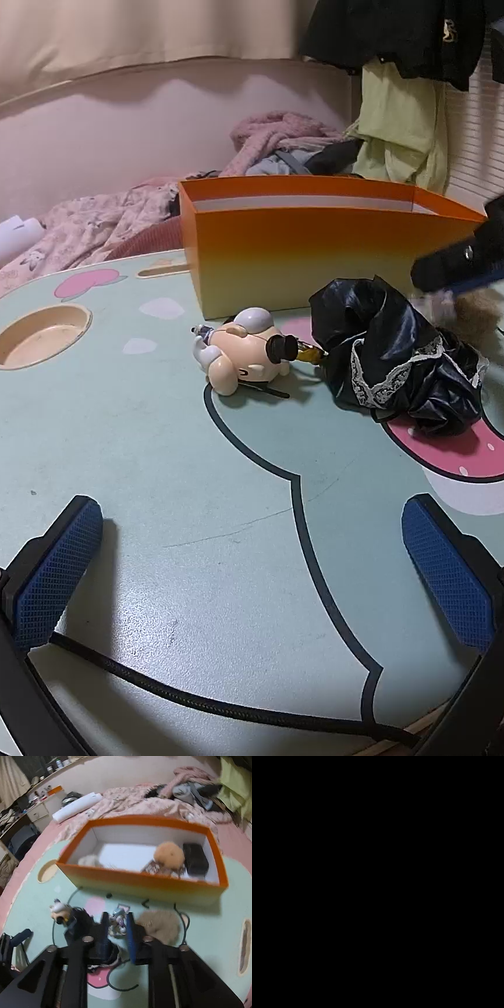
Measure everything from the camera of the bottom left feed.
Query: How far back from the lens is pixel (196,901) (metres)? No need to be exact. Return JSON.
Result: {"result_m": 0.16}
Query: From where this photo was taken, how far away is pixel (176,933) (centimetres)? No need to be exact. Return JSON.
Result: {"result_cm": 15}
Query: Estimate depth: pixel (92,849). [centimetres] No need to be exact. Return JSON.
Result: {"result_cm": 25}
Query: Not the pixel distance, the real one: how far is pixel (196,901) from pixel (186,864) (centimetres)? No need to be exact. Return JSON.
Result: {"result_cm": 7}
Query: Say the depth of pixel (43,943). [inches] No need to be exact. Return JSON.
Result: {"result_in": 6}
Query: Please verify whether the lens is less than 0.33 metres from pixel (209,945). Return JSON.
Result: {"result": true}
